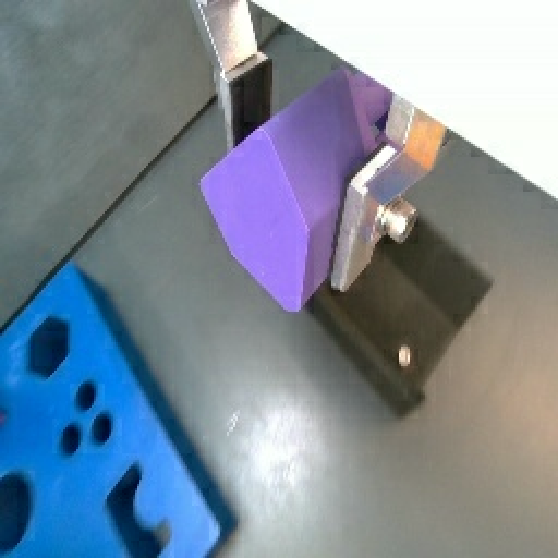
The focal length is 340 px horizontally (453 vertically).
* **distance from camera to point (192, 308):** 13.4 inches
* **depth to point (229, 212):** 5.7 inches
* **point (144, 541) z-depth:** 10.2 inches
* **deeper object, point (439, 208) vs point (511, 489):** point (439, 208)
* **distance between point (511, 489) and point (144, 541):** 11.0 inches
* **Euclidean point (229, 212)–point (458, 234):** 10.2 inches
